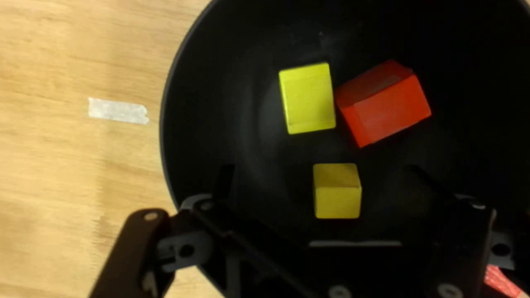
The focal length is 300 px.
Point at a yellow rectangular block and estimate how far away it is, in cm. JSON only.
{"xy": [309, 99], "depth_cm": 17.0}
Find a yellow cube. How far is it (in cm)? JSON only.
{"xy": [337, 192], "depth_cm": 18.0}
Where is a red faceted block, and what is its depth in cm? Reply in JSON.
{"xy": [383, 105], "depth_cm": 15.7}
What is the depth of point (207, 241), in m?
0.110
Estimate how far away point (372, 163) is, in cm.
19.9
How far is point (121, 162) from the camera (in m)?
0.213
